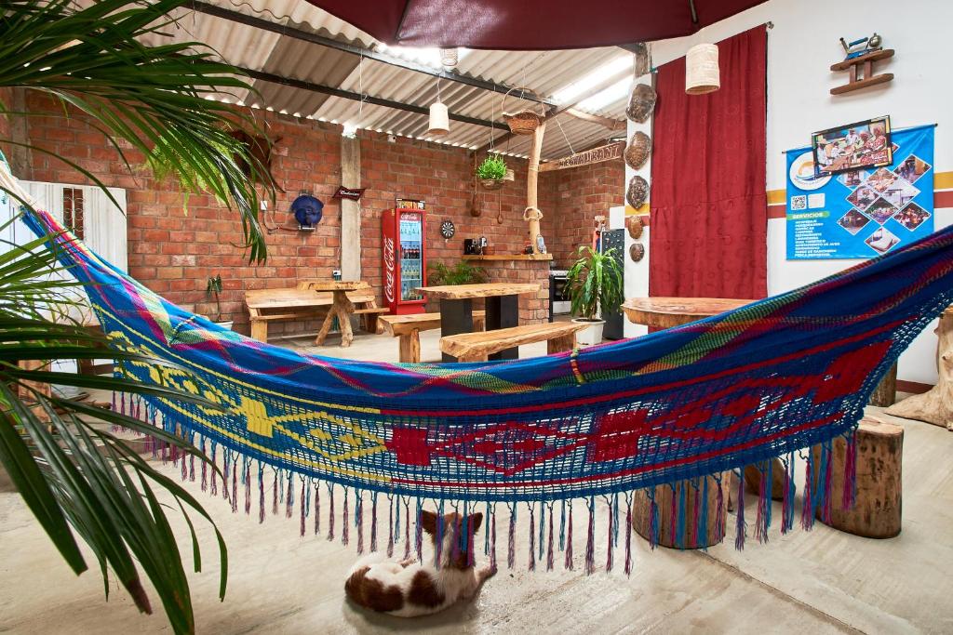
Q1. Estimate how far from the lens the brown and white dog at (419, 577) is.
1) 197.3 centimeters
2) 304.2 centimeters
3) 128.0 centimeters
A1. 1

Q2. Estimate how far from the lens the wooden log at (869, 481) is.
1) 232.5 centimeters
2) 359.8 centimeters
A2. 1

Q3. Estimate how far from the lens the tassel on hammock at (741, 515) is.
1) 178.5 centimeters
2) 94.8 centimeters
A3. 1

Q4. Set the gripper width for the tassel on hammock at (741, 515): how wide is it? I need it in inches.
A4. 0.7 inches

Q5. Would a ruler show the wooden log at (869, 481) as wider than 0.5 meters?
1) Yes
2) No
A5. 2

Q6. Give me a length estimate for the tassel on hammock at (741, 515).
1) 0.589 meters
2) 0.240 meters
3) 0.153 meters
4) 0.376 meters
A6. 2

